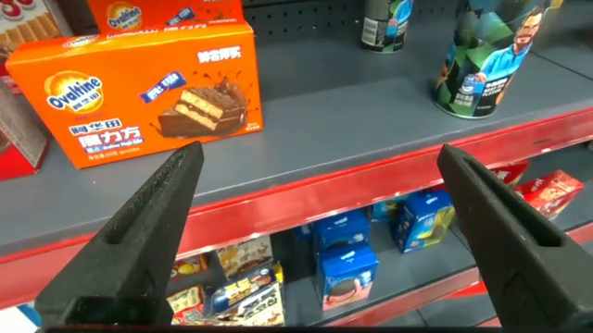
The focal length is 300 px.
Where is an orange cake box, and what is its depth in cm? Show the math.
Position in the image: (139, 92)
Endpoints: (128, 33), (144, 154)
Apparent size = sqrt((144 - 128)^2 + (154 - 33)^2) = 122 px
True size: about 10.3 cm
Distance = focal length * true size / apparent size = 300 * 10.3 / 122 = 25.3 cm
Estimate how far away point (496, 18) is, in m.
0.26
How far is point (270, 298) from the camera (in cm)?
47.1
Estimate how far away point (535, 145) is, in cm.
35.2
